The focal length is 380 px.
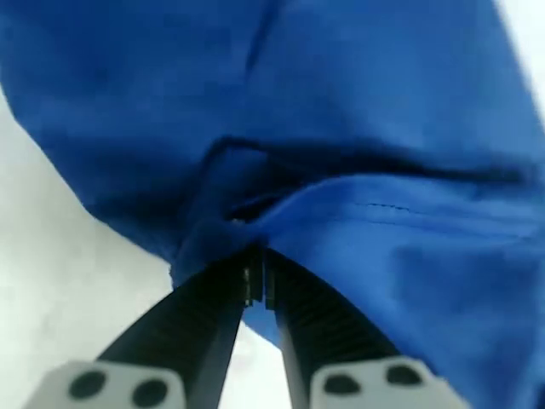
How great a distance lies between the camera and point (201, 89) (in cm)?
12.7

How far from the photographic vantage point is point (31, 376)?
14.9cm

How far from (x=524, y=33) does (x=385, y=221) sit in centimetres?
7.7

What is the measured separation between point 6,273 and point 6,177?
35 millimetres

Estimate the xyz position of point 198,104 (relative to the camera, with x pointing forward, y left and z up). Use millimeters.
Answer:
(128, 28, 34)

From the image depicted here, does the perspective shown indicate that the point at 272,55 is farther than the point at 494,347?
No

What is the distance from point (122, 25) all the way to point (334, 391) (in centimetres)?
11.7

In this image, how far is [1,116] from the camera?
0.124 metres

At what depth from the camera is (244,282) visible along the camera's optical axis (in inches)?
4.81

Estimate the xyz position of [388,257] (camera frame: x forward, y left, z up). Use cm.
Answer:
(14.5, -4.0, -2.0)

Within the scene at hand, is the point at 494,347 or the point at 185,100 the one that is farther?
the point at 494,347

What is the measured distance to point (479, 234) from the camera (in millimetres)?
144

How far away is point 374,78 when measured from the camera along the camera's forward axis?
12.7 cm

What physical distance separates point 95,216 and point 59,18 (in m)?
0.063

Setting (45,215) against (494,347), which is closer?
(45,215)

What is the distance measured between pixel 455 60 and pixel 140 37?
0.101 metres

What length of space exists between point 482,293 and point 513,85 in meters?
0.078

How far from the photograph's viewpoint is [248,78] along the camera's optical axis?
12.6 centimetres

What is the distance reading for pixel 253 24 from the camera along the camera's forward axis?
12.0 centimetres

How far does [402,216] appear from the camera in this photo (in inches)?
5.52

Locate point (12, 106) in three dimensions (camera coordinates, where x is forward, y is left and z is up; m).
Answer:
(0.122, 0.085, 0.031)
